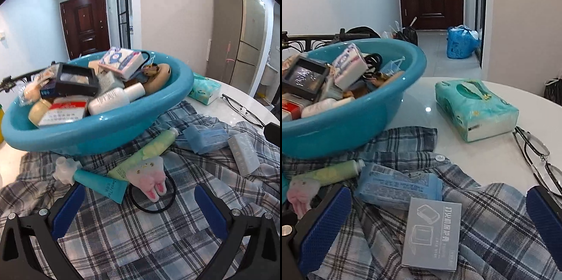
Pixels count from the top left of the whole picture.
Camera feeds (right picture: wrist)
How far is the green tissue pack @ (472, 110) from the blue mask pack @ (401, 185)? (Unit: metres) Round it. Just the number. 0.14
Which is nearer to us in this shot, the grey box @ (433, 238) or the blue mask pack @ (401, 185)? grey box
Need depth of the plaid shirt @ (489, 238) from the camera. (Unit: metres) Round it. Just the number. 0.18
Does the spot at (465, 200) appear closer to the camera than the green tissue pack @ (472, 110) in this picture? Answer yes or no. Yes
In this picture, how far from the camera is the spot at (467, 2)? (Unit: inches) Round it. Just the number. 114
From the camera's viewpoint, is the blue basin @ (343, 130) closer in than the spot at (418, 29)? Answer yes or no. Yes
